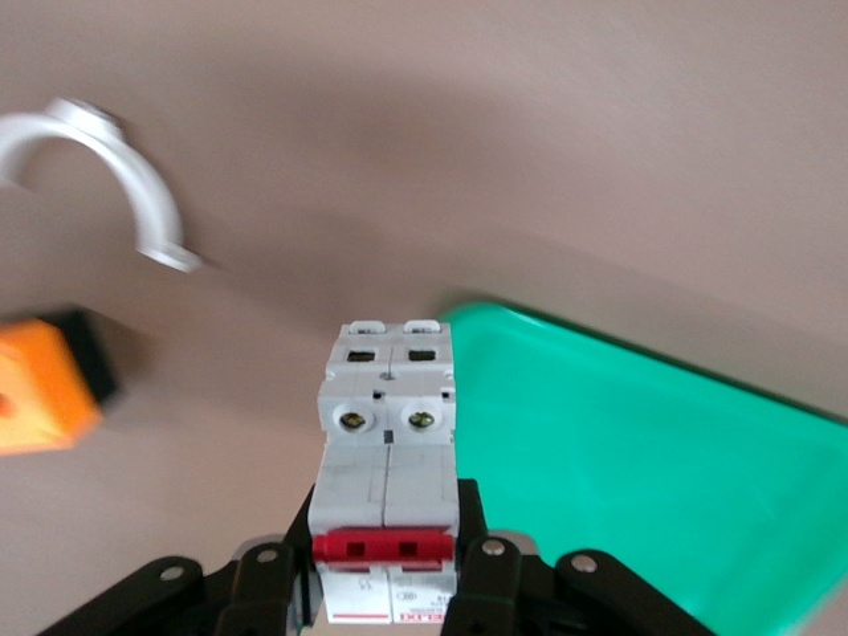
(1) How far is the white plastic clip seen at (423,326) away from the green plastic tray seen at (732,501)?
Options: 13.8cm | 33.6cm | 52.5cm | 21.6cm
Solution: 33.6cm
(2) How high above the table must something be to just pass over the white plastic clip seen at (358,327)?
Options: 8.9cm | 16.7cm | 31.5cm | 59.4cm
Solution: 16.7cm
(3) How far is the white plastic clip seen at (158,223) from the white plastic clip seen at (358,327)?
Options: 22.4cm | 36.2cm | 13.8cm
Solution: 22.4cm
